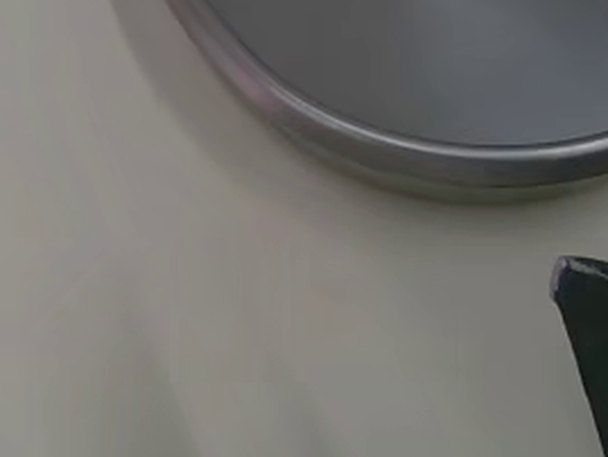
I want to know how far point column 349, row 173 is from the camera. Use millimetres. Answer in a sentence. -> The distance between the lens and point column 349, row 173 is 181 millimetres.
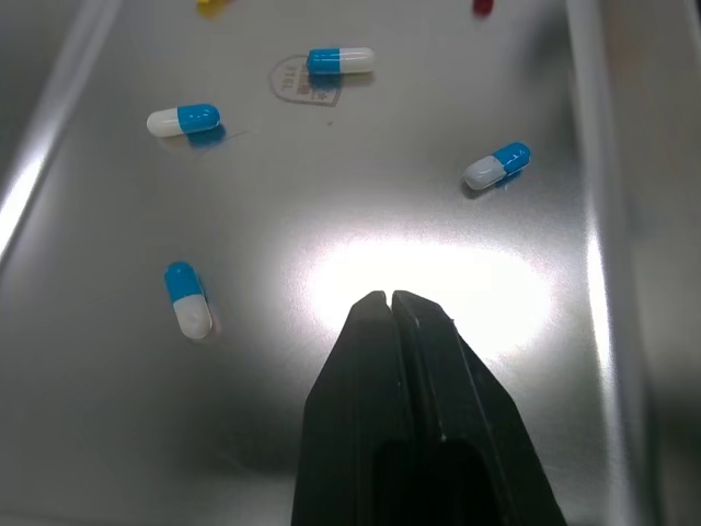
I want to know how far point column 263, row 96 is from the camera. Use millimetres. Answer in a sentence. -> The distance between the lens and point column 263, row 96 is 133 millimetres.
